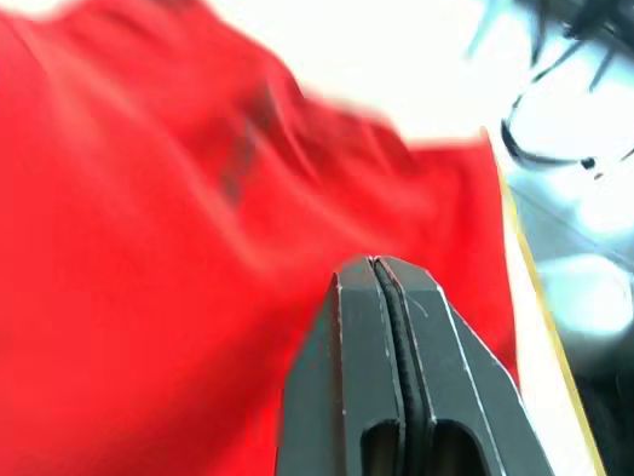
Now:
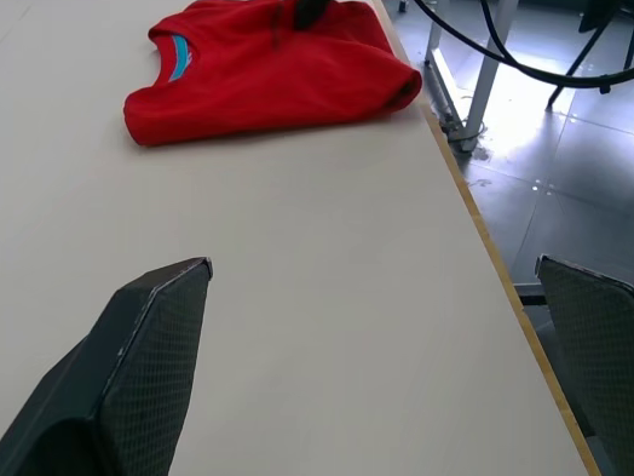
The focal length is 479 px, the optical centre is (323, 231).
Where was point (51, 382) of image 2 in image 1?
on the gripper
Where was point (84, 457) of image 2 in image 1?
on the gripper
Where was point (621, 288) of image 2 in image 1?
on the gripper
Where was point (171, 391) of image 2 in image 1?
on the gripper
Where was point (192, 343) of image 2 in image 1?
on the gripper
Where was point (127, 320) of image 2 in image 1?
on the gripper
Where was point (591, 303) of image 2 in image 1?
on the gripper
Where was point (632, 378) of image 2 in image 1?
on the gripper
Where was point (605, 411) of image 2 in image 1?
on the gripper
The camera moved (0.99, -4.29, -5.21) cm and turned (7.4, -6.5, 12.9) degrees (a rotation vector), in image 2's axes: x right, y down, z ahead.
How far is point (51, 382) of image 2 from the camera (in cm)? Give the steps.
In image 1: it moves with the camera, so can't triangulate
Depth by eye ~ 6.0 cm
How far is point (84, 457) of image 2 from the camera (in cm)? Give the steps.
In image 1: it moves with the camera, so can't triangulate
Depth by eye ~ 5.7 cm
